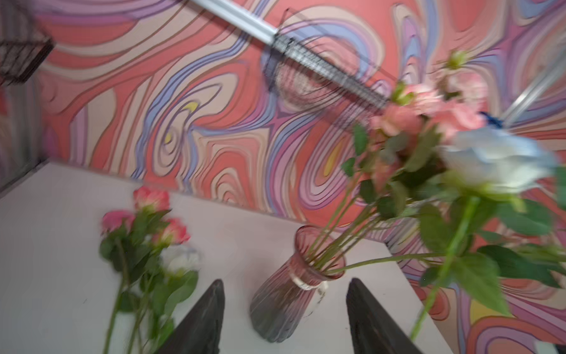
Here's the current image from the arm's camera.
Prompt: the depth at the spot at 274,144? Roughly is fine.
Response: 0.64 m

Prompt: depth check: the spot at 513,151 beyond the spot at 495,250? True or false?
Response: false

Prompt: Determine whether the spot at 223,335 or the spot at 441,36 is closer to the camera.
Response: the spot at 223,335

Prompt: Which sits in front relative to the camera, the spot at 170,129 or the spot at 280,32?
Response: the spot at 280,32

